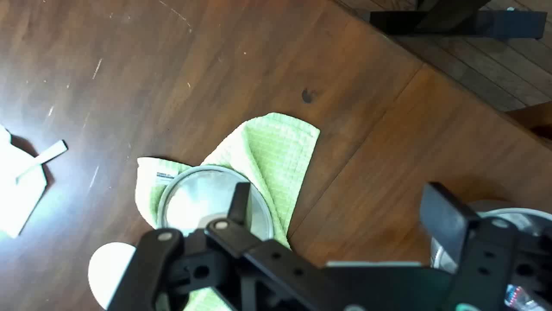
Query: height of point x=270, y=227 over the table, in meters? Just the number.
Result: 0.026
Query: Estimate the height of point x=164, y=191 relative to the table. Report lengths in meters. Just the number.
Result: 0.018
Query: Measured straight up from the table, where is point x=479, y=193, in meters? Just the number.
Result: 0.000
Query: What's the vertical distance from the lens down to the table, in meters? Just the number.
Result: 0.437
